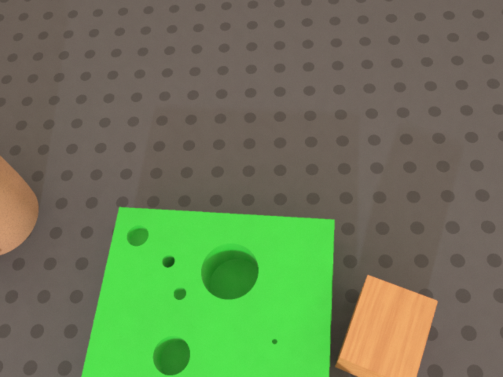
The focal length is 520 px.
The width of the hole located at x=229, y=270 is 4.6 centimetres.
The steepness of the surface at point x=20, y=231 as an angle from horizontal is 85 degrees.
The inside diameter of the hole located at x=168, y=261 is 1.1 centimetres.
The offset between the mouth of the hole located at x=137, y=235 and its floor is 1.0 centimetres.
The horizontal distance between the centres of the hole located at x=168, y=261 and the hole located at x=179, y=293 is 2.9 centimetres.
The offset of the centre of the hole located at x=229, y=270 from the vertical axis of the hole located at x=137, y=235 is 8.4 centimetres.
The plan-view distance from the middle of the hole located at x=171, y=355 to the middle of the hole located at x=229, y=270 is 7.7 centimetres.
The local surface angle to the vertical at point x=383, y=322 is 90 degrees.
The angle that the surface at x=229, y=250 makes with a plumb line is 0 degrees.
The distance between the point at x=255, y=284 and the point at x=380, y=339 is 10.2 centimetres.
